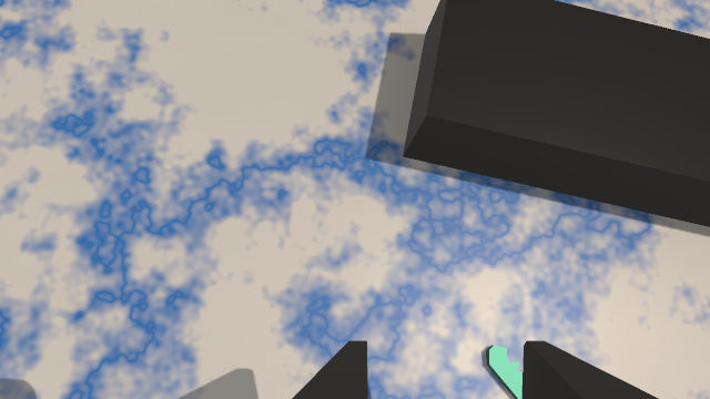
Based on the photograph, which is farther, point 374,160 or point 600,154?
point 374,160

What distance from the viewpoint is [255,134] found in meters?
0.199

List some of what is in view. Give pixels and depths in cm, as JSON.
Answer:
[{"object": "block", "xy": [567, 103], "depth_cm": 17.8}]

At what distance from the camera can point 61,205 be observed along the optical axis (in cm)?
18.6

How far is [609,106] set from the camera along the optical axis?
0.179 metres

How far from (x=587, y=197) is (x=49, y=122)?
0.537ft

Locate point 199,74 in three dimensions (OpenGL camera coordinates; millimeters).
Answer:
(-48, 38, -202)

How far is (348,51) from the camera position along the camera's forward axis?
21.0cm

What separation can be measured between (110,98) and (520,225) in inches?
5.10

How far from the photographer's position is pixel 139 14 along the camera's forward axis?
0.205m

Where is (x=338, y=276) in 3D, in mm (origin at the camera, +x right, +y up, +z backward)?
(-5, -22, -190)

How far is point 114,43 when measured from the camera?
7.92 inches

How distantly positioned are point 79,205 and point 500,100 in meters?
0.121

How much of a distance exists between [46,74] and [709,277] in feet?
0.693

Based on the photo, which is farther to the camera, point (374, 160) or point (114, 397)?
point (374, 160)

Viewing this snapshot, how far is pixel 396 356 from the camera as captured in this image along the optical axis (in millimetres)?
186

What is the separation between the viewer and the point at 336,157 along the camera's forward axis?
200mm
